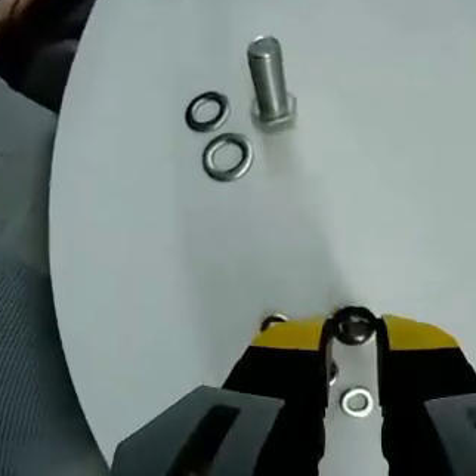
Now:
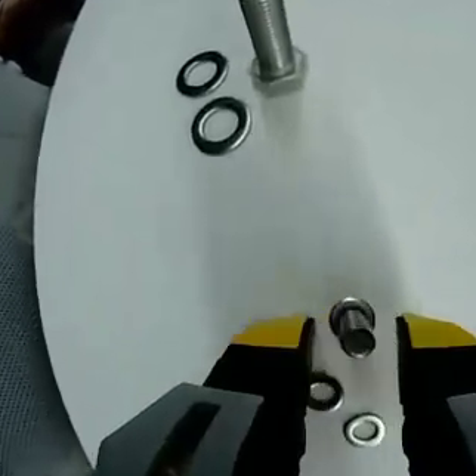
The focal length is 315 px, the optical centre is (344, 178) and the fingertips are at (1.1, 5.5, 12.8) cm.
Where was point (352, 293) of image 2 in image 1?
[348, 301]
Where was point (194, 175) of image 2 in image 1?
[205, 198]
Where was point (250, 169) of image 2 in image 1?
[252, 195]
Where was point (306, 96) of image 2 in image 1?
[298, 134]
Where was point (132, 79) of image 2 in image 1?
[140, 110]
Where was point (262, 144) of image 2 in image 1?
[263, 174]
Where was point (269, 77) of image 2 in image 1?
[267, 118]
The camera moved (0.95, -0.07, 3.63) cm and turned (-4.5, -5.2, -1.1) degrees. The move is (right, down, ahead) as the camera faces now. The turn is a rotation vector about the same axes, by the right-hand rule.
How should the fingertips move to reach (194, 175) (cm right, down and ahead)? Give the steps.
In image 1: (205, 198)
Lens distortion: large, but it mostly cancels out here
Corrected for the turn = (205, 198) rotated by (4.5, 5.2, 1.1) degrees = (238, 171)
Shift in x = 238 − 194 = 44 px
Pixels from centre = 238 − 344 = -106 px
Depth = (focal length × move right − pixels from centre × move ahead) / shift = (315 × 0.95 − (-106) × 3.63) / 44 = (299.25 − (-384.78)) / 44 = 684.03 / 44 = 15.5 cm
Right of the camera ≈ -8.1 cm
Down from the camera ≈ -0.2 cm
From the fingertips = (right, down, depth) − fingertips = (-8.1, -0.2, 15.5) − (1.1, 5.5, 12.8) = (-9.2, -5.7, 2.7) cm
Between the fingers? no
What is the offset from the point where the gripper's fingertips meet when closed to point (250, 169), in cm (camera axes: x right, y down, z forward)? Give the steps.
In image 1: (252, 195)
Lens distortion: small
Corrected for the turn = (252, 195) rotated by (4.5, 5.2, 1.1) degrees = (282, 169)
Shift in x = 282 − 250 = 32 px
Pixels from centre = 282 − 344 = -62 px
Depth = (focal length × move right − pixels from centre × move ahead) / shift = (315 × 0.95 − (-62) × 3.63) / 32 = (299.25 − (-225.06)) / 32 = 524.31 / 32 = 16.4 cm
Right of the camera ≈ -5.1 cm
Down from the camera ≈ -0.5 cm
From the fingertips = (right, down, depth) − fingertips = (-5.1, -0.5, 16.4) − (1.1, 5.5, 12.8) = (-6.2, -6.0, 3.6) cm
Between the fingers? no
